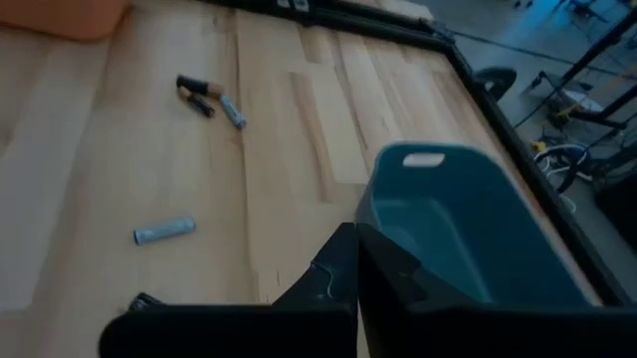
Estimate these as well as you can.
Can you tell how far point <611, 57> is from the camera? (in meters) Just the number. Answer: 3.471
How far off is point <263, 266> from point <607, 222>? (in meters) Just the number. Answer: 2.460
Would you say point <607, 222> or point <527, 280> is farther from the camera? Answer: point <607, 222>
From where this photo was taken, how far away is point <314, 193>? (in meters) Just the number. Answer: 0.320
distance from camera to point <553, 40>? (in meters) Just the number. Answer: 3.660
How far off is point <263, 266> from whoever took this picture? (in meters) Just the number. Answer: 0.261
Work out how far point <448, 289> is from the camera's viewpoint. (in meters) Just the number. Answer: 0.063
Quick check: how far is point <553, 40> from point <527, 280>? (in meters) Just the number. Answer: 4.527
